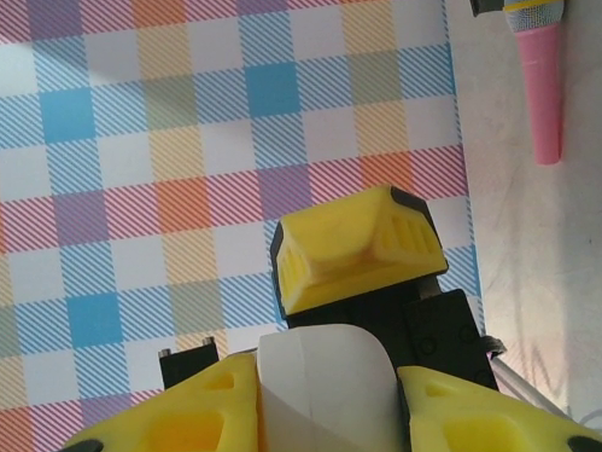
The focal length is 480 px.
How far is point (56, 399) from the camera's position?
0.841m

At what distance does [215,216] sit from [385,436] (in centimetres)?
75.7

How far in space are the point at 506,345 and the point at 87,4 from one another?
2.840ft

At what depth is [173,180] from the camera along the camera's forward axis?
81.4 centimetres

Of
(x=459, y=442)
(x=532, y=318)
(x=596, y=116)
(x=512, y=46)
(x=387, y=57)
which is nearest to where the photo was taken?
(x=459, y=442)

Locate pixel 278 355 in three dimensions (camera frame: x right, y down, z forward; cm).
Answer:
(-0.4, 2.3, 8.5)

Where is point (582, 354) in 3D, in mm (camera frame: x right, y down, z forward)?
(284, 130, 466)

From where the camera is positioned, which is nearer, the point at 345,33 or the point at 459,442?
the point at 459,442

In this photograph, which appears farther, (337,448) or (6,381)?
(6,381)

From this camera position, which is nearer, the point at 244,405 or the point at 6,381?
the point at 244,405

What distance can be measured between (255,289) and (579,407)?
50.4 cm

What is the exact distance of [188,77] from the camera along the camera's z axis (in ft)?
2.646

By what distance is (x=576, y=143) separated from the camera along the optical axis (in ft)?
1.382

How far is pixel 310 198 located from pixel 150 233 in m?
0.279

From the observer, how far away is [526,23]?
404 mm

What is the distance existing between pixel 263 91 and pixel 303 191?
184mm

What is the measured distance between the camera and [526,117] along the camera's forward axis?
512mm

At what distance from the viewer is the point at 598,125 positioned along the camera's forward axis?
1.261 ft

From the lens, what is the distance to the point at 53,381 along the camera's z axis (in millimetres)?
839

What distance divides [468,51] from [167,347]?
675 mm

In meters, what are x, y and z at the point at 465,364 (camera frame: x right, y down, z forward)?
(0.058, 0.049, 0.165)

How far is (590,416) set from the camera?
1.524 feet

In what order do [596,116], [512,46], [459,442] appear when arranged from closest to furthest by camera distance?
[459,442] → [596,116] → [512,46]
